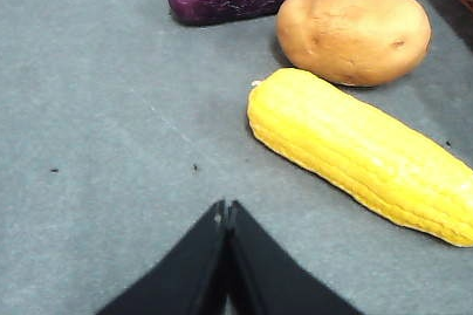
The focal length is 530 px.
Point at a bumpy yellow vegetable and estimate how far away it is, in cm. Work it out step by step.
Location: (333, 134)
Edge pixels: (353, 196), (398, 121)
Size in pixels = √((398 − 353)² + (196 − 121)²) = 87 px
Actual size ≈ 4.3 cm
Distance from the camera = focal length × actual size / size in pixels = 530 × 4.3 / 87 = 26.2 cm
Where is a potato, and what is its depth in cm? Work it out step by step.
Location: (360, 36)
Edge pixels: (277, 31), (429, 38)
Size in pixels = √((429 − 277)² + (38 − 31)²) = 152 px
Actual size ≈ 9.0 cm
Distance from the camera = focal length × actual size / size in pixels = 530 × 9.0 / 152 = 31.4 cm
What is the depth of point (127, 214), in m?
0.252
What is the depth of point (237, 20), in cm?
40.1
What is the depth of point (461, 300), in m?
0.229
